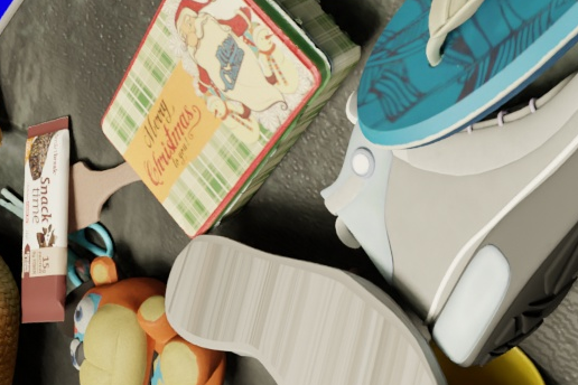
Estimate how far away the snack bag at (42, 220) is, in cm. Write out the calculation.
Opposite edges: (48, 121), (43, 323)
Real size: about 15.9 cm
Apparent size = sqrt((48 - 43)^2 + (323 - 121)^2) = 202 px
Focal length: about 1030 px
Depth = focal length * real size / apparent size = 1030 * 15.9 / 202 = 81.1 cm
